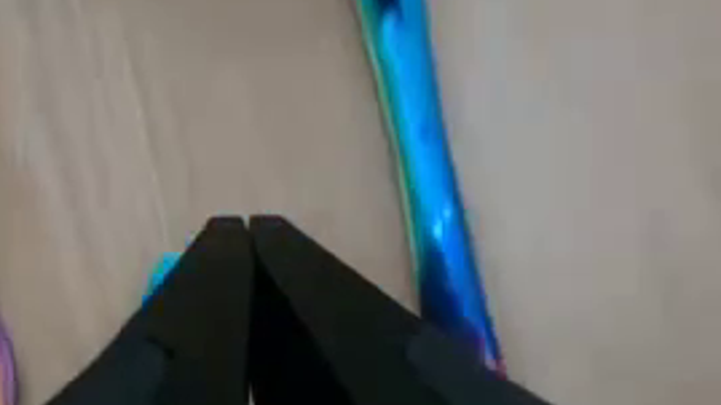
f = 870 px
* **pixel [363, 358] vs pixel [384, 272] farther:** Pixel [384, 272].
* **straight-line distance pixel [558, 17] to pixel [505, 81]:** 16 millimetres.
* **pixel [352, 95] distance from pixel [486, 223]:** 33 millimetres.
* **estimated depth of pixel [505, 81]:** 168 millimetres.
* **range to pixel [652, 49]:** 169 millimetres.
